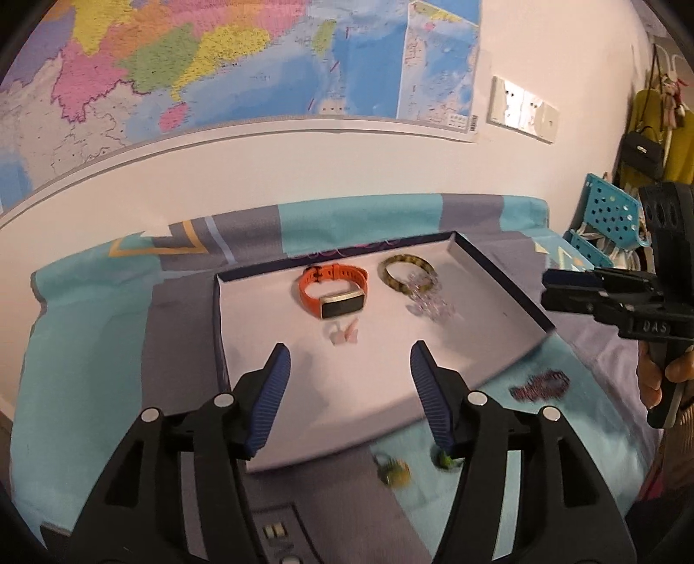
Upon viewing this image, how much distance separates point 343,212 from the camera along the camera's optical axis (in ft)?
1.142

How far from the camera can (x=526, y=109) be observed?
1.128 ft

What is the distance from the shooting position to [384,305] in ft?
0.864

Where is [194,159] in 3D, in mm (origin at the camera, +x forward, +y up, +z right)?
(248, 139, -180)

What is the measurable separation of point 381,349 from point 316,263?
0.113 meters

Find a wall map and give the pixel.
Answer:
(216, 65)

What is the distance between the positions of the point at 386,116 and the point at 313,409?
0.339 meters

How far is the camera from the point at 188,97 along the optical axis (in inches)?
7.82

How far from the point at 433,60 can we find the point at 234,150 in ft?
0.955

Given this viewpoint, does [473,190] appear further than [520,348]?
Yes

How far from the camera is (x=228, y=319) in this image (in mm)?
231

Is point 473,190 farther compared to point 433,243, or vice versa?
point 473,190

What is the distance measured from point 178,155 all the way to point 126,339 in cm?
20.9

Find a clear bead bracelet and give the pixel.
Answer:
(427, 301)

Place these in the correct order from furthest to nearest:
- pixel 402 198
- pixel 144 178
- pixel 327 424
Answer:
pixel 402 198, pixel 144 178, pixel 327 424

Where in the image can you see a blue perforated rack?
(607, 226)

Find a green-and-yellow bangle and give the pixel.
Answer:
(405, 273)

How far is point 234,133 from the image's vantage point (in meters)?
0.250

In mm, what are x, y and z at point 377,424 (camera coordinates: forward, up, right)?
(171, -104, 20)

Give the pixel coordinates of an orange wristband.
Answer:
(331, 290)

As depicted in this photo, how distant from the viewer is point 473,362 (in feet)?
0.707

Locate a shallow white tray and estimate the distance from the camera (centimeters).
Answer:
[243, 347], 21.0 centimeters

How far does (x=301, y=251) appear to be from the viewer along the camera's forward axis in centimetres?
35.0
